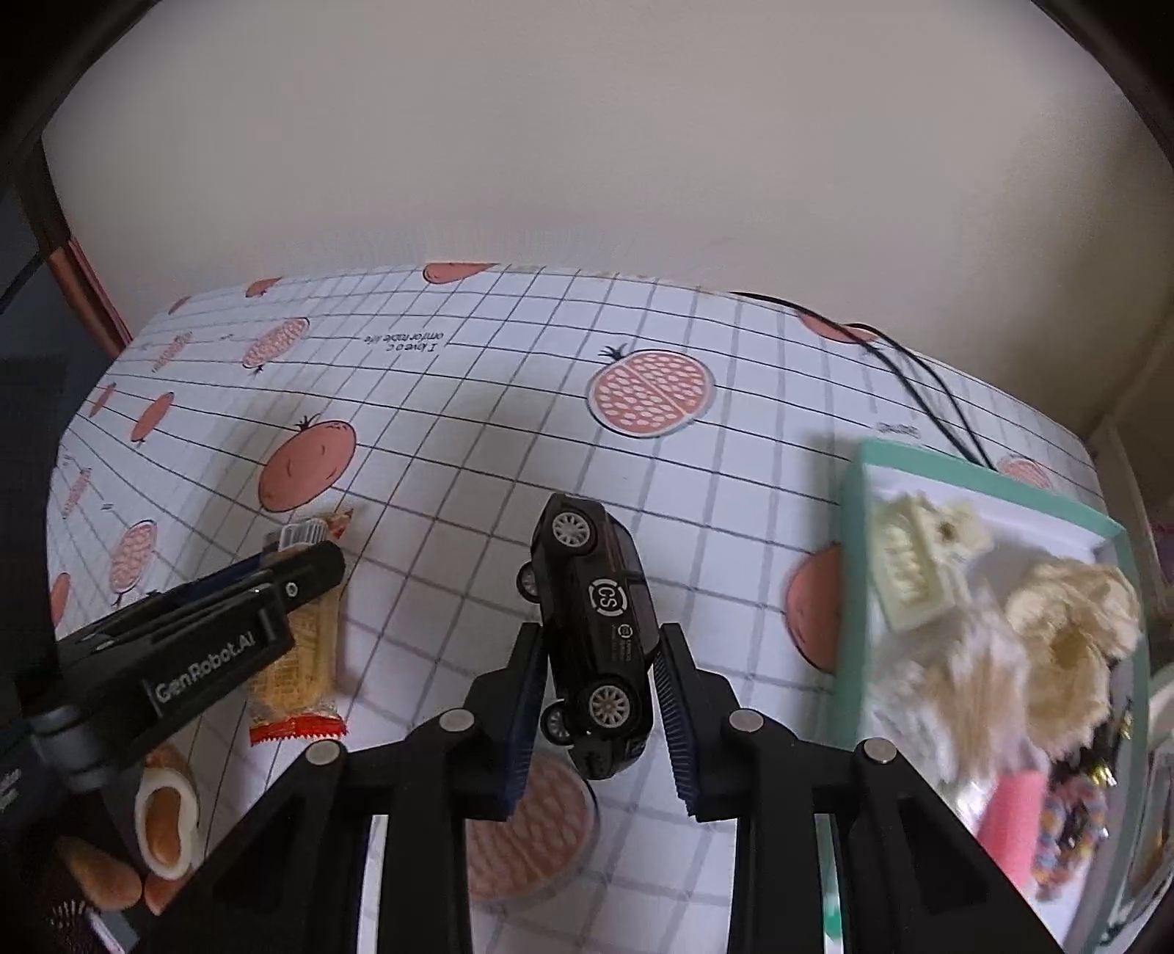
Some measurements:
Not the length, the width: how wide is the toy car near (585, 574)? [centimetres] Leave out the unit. 2.8
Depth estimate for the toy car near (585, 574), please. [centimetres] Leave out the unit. 10.7
